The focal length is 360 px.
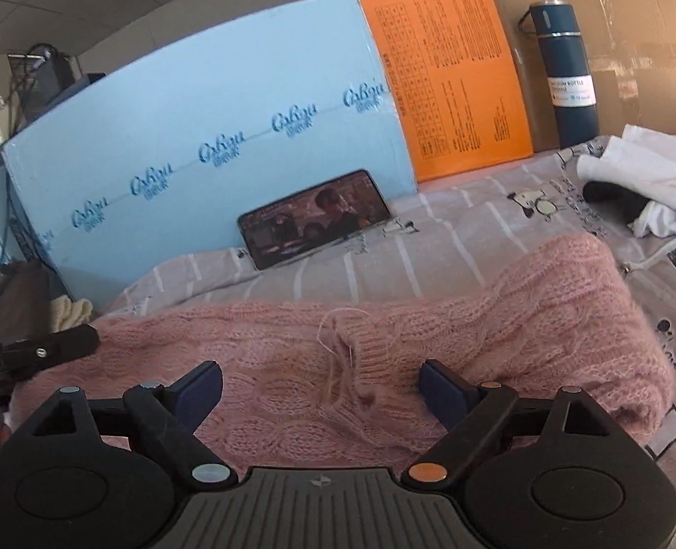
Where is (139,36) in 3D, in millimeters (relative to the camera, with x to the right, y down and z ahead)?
(-2115, -2624, 2965)

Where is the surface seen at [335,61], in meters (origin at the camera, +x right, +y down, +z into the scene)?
(0.000, -0.238, 0.364)

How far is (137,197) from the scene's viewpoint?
0.356 meters

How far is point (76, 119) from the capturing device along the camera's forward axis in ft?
0.990

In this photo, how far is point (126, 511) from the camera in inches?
1.63

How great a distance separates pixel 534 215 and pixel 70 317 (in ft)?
1.563

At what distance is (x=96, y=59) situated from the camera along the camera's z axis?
9.749 feet

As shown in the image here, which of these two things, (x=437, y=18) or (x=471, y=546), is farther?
(x=437, y=18)

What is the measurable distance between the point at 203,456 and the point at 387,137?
16.23 inches

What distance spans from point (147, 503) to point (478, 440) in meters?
0.063

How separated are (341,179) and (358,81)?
0.389 ft

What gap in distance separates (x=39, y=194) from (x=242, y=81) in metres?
0.269

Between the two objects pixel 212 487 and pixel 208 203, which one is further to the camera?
pixel 208 203

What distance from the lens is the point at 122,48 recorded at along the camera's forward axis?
9.799ft

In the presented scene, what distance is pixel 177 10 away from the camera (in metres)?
2.915

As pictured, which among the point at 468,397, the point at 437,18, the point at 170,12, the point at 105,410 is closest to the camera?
the point at 105,410

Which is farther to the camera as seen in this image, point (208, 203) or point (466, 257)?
point (208, 203)

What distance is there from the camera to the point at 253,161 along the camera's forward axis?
381 millimetres

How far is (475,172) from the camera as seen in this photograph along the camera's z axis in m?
0.464

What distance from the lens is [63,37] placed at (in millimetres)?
2268

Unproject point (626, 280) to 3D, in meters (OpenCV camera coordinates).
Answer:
(0.182, 0.003, 0.179)

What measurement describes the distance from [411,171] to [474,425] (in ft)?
1.335

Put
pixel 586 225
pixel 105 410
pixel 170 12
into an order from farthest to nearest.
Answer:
pixel 170 12 → pixel 586 225 → pixel 105 410
